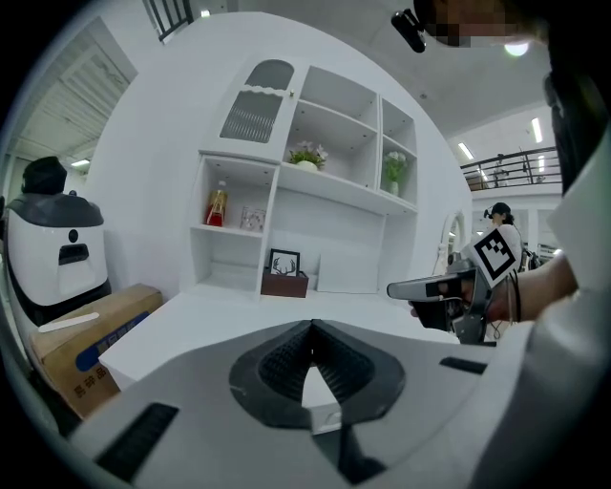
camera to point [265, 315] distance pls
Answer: The camera is 17.1 inches from point [265, 315].
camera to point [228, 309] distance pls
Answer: The camera is 16.1 inches from point [228, 309].
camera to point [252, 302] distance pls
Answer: The camera is 19.6 inches from point [252, 302].
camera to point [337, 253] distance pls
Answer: The camera is 31.9 inches from point [337, 253].
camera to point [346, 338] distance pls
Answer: The camera is 2.9 inches from point [346, 338].
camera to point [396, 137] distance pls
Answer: The camera is 29.6 inches from point [396, 137].
